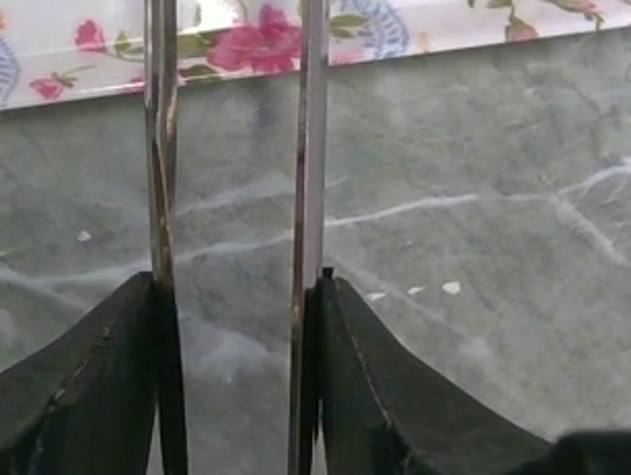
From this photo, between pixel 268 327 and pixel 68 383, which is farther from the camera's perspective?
pixel 268 327

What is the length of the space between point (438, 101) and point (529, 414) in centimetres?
9.1

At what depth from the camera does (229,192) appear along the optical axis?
198 millimetres

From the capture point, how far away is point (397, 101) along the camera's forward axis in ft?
0.66

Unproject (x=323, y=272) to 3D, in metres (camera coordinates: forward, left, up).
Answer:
(0.204, -0.002, -0.009)

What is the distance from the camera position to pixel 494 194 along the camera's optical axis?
0.698 ft

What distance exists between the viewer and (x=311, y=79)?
19.1cm

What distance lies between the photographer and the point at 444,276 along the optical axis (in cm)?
21.5

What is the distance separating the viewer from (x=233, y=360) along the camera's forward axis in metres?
0.21

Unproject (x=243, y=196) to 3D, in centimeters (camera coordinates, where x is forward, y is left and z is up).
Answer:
(19.9, 1.8, 1.0)

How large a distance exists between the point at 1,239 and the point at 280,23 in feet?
0.28

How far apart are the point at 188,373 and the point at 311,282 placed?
3.9cm

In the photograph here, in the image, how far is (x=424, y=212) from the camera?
0.688 feet

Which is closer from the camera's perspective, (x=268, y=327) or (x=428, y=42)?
(x=428, y=42)

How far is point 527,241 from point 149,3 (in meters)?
0.12

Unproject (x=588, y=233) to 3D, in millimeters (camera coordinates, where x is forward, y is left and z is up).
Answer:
(221, -73, 1)

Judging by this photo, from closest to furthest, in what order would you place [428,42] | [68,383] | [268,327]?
[68,383] < [428,42] < [268,327]

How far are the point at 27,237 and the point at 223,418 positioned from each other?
6.8 cm

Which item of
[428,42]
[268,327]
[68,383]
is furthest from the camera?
[268,327]

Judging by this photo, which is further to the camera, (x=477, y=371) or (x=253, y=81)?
(x=477, y=371)

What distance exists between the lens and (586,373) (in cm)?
23.1

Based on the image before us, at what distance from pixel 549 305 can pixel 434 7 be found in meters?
0.09

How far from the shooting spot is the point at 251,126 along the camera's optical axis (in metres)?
0.20
